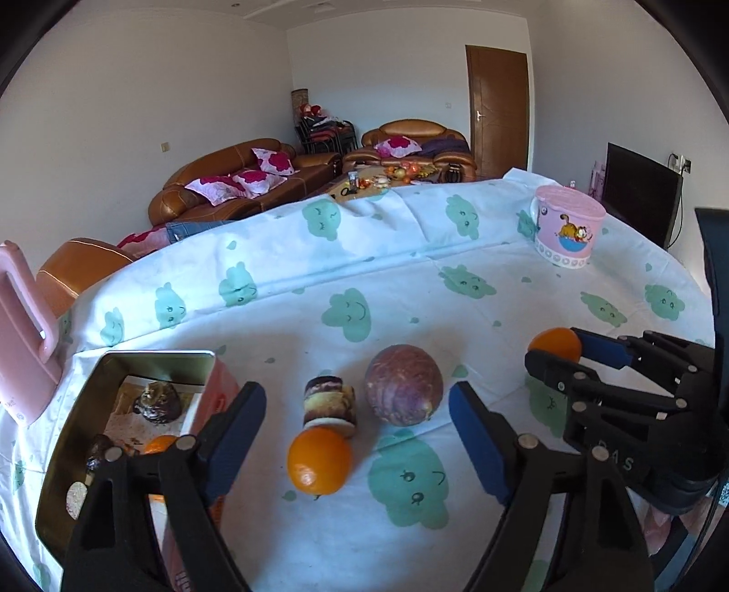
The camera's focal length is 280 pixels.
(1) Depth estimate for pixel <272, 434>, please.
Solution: 0.168 m
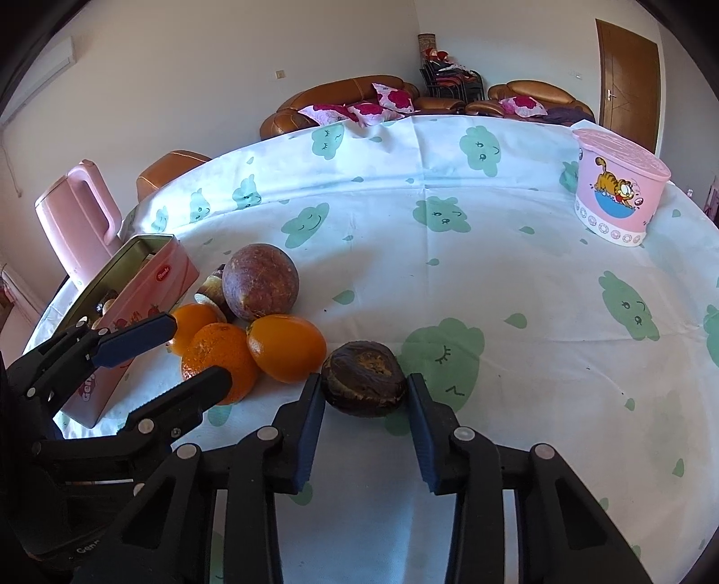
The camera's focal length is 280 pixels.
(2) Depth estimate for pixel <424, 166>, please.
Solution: 0.252 m
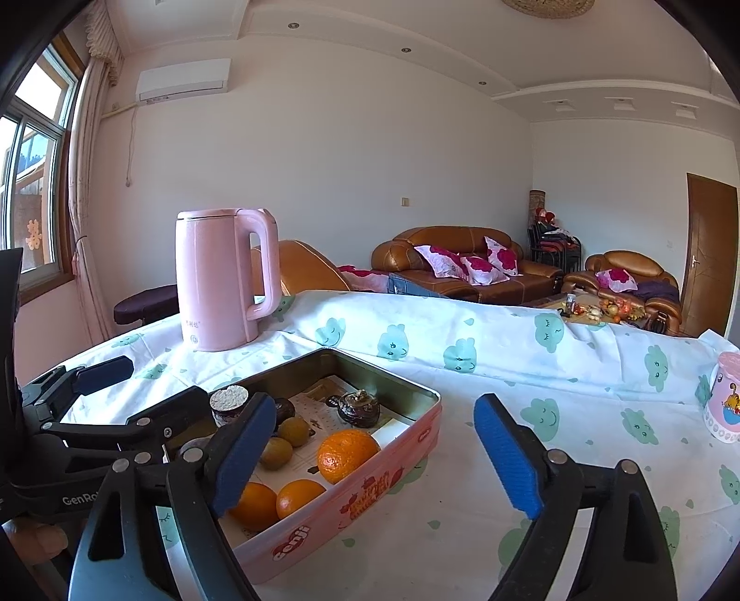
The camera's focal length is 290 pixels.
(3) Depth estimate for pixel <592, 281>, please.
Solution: 2.390 m
